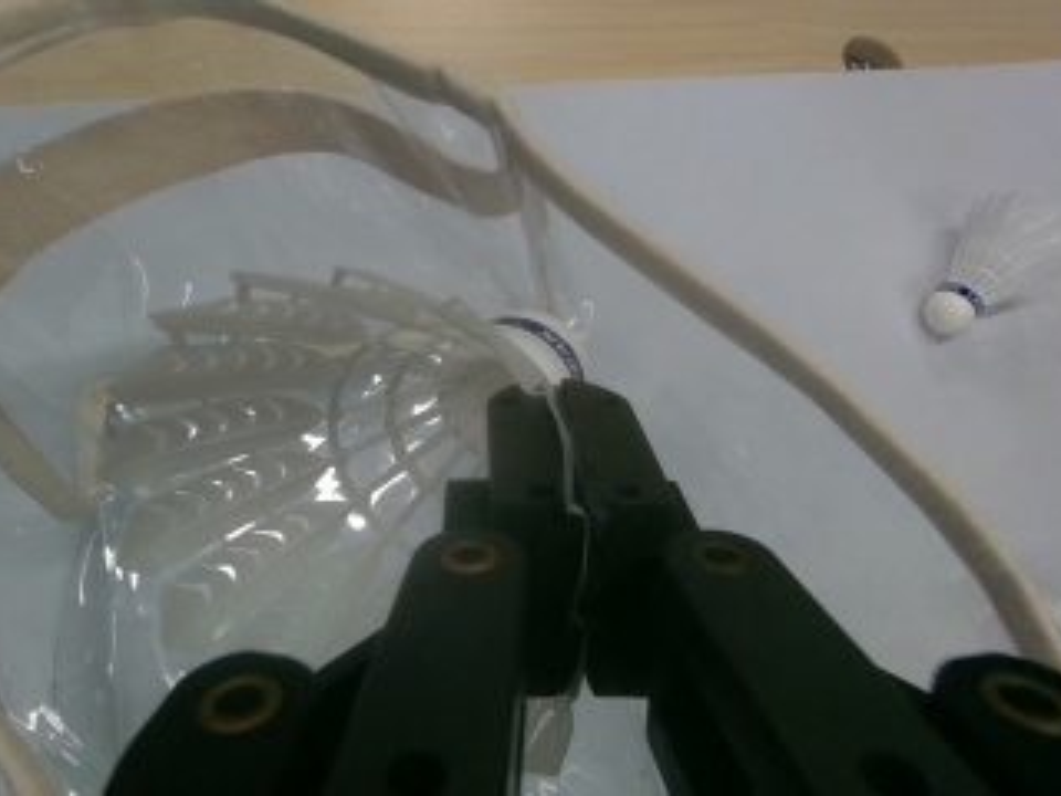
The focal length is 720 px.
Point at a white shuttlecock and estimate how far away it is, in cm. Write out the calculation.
Location: (1016, 250)
Opposite edges: (965, 221), (1012, 298)
Apparent span = √((1012 − 965)² + (298 − 221)²) = 90 px
Physical span ≈ 5.0 cm
Depth = focal length × physical span / apparent span = 720 × 5.0 / 90 = 40.0 cm
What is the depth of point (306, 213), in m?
0.34
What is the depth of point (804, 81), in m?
0.45
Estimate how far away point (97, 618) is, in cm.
27.6
